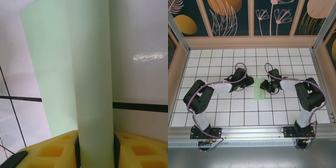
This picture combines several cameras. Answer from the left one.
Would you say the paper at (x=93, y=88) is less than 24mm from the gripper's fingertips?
no
